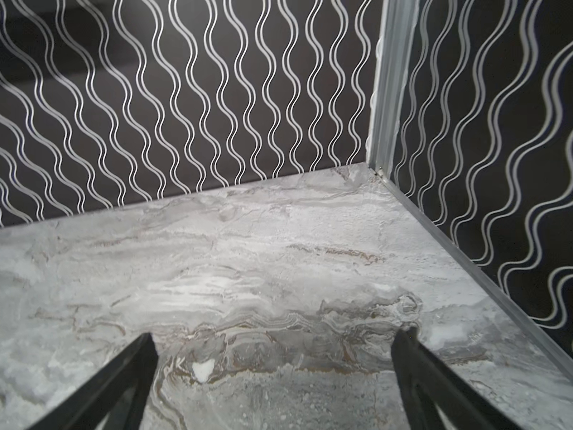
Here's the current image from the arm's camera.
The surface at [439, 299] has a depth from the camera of 26.0 centimeters.
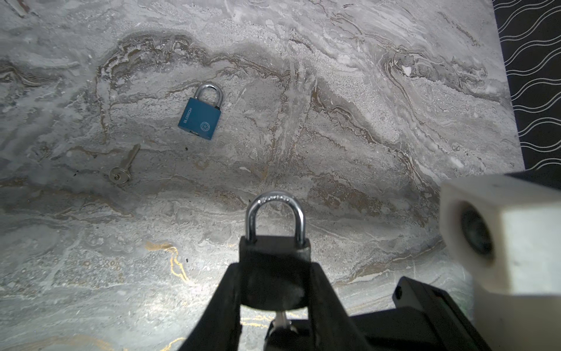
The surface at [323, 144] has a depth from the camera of 27.9 centimeters.
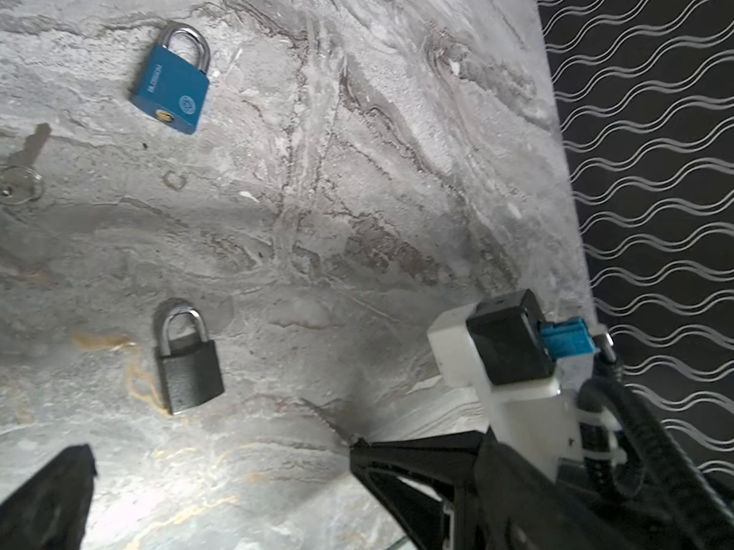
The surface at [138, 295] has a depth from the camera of 19.6 centimeters.
